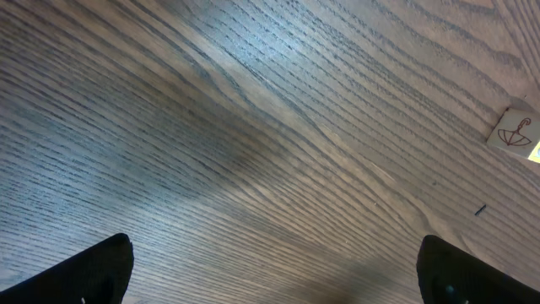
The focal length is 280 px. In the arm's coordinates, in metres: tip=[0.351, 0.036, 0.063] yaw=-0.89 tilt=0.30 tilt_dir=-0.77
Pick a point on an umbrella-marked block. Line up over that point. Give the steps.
Umbrella-marked block: at (515, 138)
Going straight down, the gripper lands at: (232, 160)
Gap right in the image: about 0.206 m
Gap up in the image: about 0.000 m
Image right, in the arm's axes = (cos(yaw), sin(yaw)) = (cos(-0.89), sin(-0.89)) = (0.629, -0.777)
Image up, in the arm's axes = (-sin(yaw), cos(yaw)) = (0.777, 0.629)
Move = gap right * image right + gap up * image up = 0.206 * (0.629, -0.777) + 0.000 * (0.777, 0.629) = (0.130, -0.160) m
New position = tip + move = (0.351, 0.036) + (0.130, -0.160) = (0.481, -0.124) m
Distance to move = sqrt(0.130^2 + (-0.160)^2) = 0.206 m
Lined up before the move (within 0.02 m)? 0.206 >= 0.02, so no
